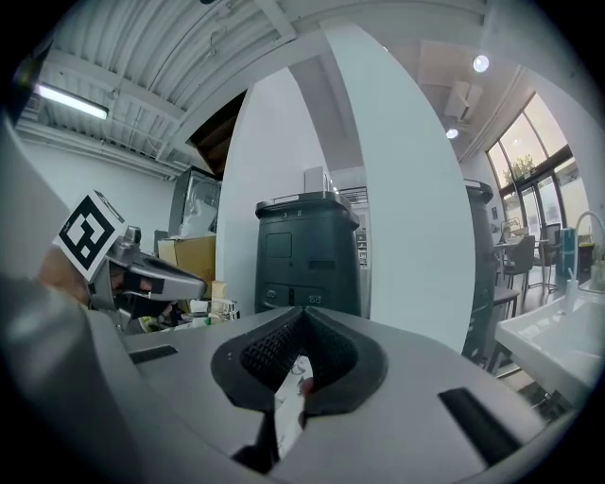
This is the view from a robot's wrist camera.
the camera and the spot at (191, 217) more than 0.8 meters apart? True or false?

true

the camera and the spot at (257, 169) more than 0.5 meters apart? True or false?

true

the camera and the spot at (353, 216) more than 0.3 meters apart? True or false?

true

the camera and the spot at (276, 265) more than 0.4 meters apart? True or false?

true

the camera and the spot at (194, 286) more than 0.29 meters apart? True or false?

false

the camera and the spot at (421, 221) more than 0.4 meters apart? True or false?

false

